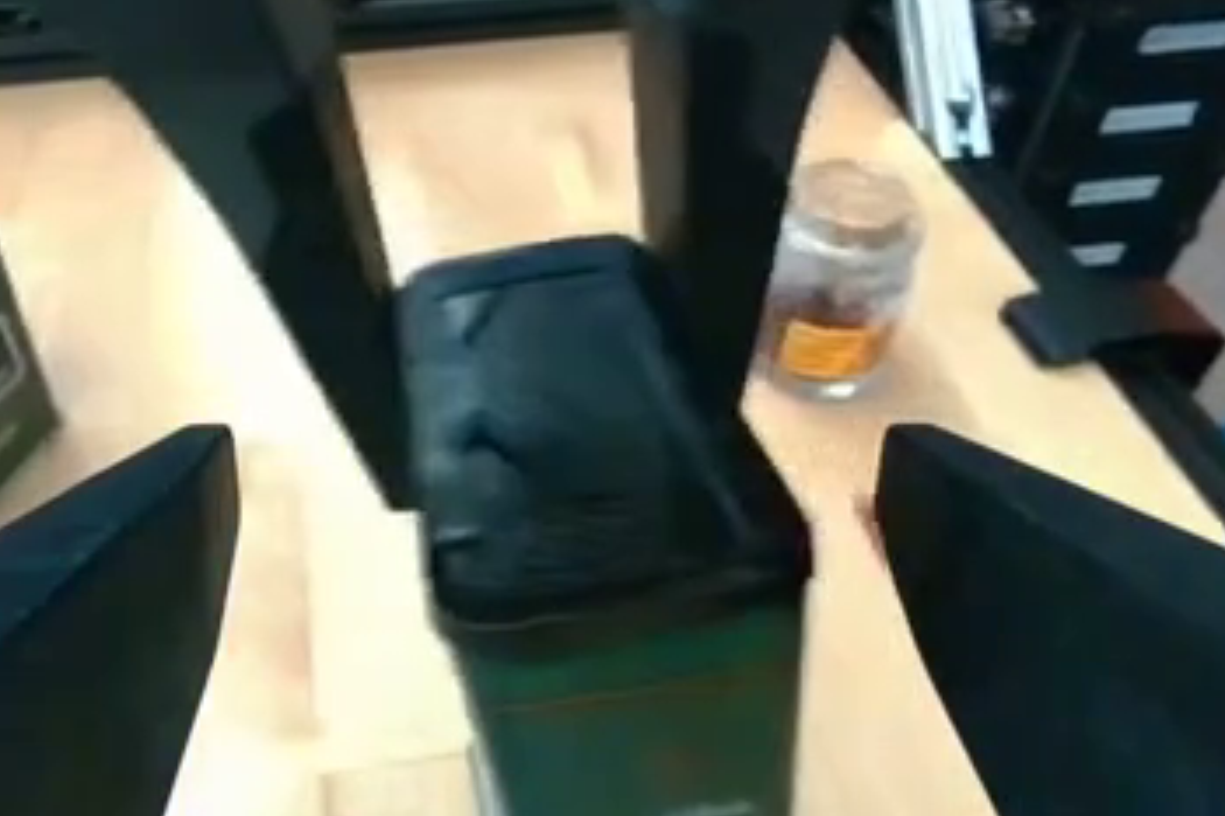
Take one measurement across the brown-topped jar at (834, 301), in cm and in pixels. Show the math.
Actual size ≈ 6.5 cm
Edge pixels: (811, 394), (868, 166)
Size in pixels = √((868 - 811)² + (394 - 166)²) = 235 px
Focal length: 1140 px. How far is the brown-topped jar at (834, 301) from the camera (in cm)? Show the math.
Distance = focal length × actual size / size in pixels = 1140 × 6.5 / 235 = 31.5 cm
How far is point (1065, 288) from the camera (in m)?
0.343
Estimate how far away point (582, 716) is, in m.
0.092
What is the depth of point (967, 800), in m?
0.236
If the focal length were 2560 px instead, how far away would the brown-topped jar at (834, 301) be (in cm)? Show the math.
Distance = focal length × actual size / size in pixels = 2560 × 6.5 / 235 = 70.8 cm
